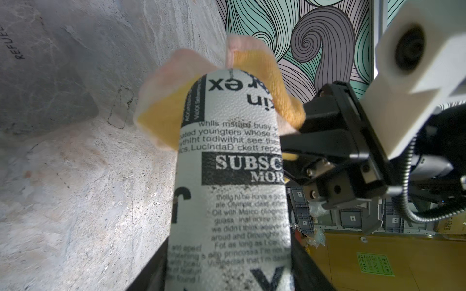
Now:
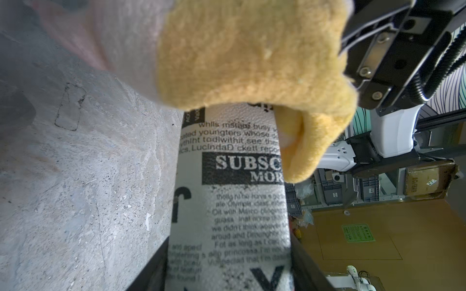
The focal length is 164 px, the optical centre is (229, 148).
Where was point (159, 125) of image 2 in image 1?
hidden
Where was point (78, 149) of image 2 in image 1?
[122, 146]
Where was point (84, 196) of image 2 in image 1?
[123, 189]
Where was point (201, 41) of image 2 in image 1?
moved
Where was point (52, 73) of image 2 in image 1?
[110, 77]
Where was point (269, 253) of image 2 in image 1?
moved
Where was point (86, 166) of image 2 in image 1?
[127, 162]
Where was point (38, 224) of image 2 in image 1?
[86, 210]
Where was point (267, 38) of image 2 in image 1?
moved
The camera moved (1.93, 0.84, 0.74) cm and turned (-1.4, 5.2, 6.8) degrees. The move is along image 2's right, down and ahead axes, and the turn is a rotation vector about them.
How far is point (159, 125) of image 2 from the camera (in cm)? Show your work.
Match in image 1: hidden, so can't triangulate
Depth by eye ≈ 29.1 cm
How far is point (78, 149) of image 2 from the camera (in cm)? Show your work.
Match in image 1: (122, 146)
Lens distortion: small
With the camera's turn undone = (122, 146) rotated by (1.4, -5.2, -6.8) degrees = (100, 156)
Parallax in x = 100 - 78 = 22 px
Pixels from centre = 100 - 229 = -129 px
Depth = (focal length × move right - pixels from centre × move ahead) / parallax = (164 × 1.93 - (-129) × 0.74) / 22 = (316.52 - (-95.46)) / 22 = 411.98 / 22 = 18.7 cm
